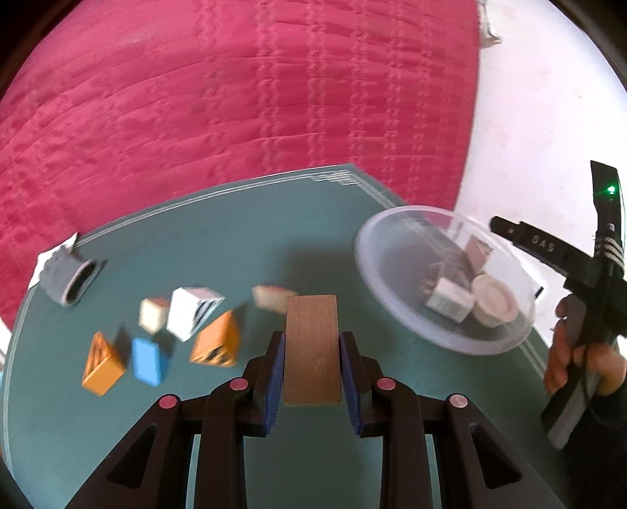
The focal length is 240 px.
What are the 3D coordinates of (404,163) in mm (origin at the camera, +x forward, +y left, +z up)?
(571, -243, 303)

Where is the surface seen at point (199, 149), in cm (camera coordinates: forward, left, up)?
(37.2, 21.7, 23.7)

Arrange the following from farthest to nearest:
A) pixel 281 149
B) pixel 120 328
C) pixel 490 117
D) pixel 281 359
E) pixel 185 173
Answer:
pixel 490 117 > pixel 281 149 > pixel 185 173 > pixel 120 328 > pixel 281 359

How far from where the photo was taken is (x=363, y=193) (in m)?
0.398

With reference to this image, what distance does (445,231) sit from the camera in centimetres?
31.5

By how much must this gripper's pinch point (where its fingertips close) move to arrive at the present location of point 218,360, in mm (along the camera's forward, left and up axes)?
(44, 77, -34)

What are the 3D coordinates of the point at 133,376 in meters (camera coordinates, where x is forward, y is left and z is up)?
(0.161, 0.168, -0.094)

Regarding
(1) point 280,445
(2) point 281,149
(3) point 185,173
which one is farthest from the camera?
(2) point 281,149

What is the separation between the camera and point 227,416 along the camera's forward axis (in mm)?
62

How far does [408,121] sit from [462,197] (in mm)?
433

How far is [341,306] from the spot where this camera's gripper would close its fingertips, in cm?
10.1

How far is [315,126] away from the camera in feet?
1.420

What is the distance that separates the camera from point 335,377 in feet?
0.346

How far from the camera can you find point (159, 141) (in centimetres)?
32.4

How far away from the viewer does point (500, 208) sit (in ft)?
2.045

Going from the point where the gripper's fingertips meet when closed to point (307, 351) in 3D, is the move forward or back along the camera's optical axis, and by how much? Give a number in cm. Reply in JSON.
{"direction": "back", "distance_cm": 1.8}

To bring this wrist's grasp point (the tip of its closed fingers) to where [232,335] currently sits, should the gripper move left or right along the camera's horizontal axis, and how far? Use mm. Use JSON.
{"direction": "left", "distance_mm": 66}

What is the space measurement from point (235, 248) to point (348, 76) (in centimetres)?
42.6

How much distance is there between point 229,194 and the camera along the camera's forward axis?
396mm

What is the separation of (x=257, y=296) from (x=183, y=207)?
27.7 centimetres

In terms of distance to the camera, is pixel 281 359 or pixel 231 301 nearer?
pixel 281 359

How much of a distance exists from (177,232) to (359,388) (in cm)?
34.3

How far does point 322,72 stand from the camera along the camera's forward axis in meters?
0.352

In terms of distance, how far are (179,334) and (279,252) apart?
0.487ft

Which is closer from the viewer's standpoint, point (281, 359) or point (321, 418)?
point (281, 359)

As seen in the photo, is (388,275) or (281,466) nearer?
(281,466)

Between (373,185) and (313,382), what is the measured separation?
0.403 m
